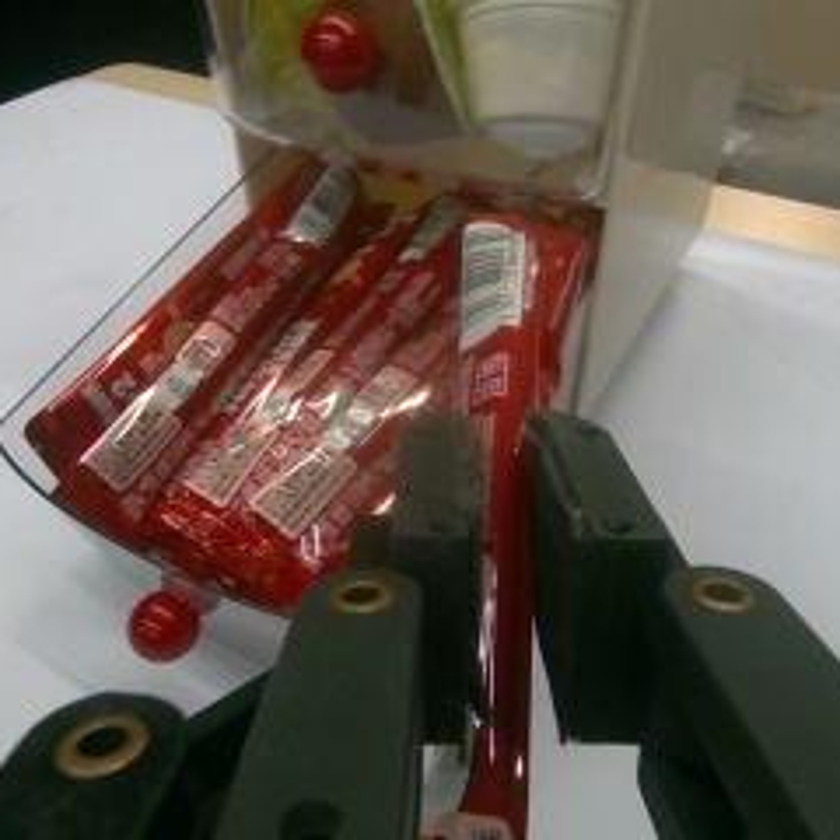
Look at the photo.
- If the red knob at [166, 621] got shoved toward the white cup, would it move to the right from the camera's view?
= yes
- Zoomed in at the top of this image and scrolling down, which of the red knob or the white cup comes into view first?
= the white cup
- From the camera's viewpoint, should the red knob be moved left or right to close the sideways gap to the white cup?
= right
